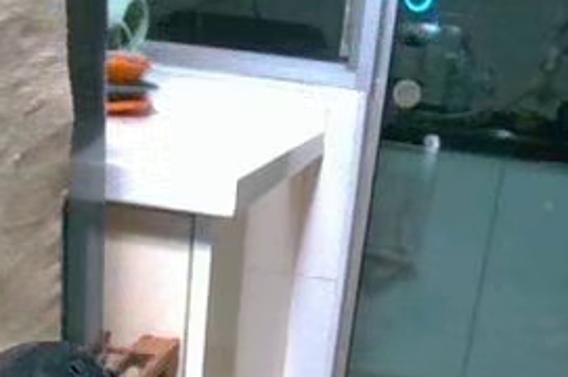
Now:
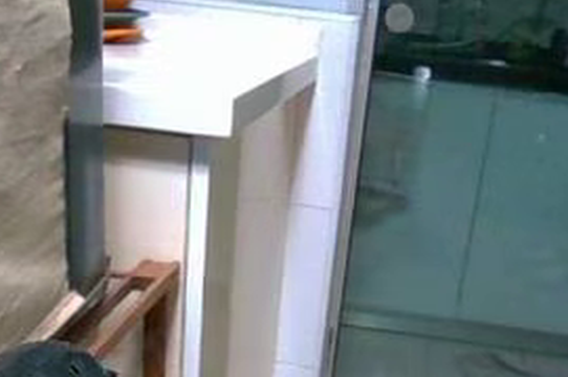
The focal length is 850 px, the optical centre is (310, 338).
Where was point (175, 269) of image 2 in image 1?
[174, 345]
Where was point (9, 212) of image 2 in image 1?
[2, 299]
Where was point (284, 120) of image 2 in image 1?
[289, 194]
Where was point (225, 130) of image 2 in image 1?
[228, 210]
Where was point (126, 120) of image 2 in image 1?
[129, 197]
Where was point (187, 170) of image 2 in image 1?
[189, 247]
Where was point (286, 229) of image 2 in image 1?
[290, 297]
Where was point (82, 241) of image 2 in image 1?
[79, 321]
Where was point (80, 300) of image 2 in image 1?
out of view
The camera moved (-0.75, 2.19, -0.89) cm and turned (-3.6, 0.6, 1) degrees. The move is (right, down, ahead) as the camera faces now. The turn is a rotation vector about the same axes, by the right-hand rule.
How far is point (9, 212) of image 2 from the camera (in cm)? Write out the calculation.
In image 1: (2, 299)
Lens distortion: small
With the camera's turn undone = (2, 299) rotated by (3.6, -0.6, -1) degrees = (-11, 251)
Disparity in y = 251 - 212 = 39 px
Pixels from centre = 251 - 338 = -87 px
Depth = (focal length * move down - pixels from centre * move ahead) / disparity = (850 * 2.19 - (-87) * (-0.89)) / 39 = (1861.5 - 77.43) / 39 = 1784.07 / 39 = 45.7 cm
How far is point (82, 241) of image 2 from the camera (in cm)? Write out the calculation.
In image 1: (79, 321)
Lens distortion: small
With the camera's turn undone = (79, 321) rotated by (3.6, -0.6, -1) degrees = (68, 271)
Disparity in y = 271 - 241 = 30 px
Pixels from centre = 271 - 338 = -67 px
Depth = (focal length * move down - pixels from centre * move ahead) / disparity = (850 * 2.19 - (-67) * (-0.89)) / 30 = (1861.5 - 59.63) / 30 = 1801.87 / 30 = 60.1 cm
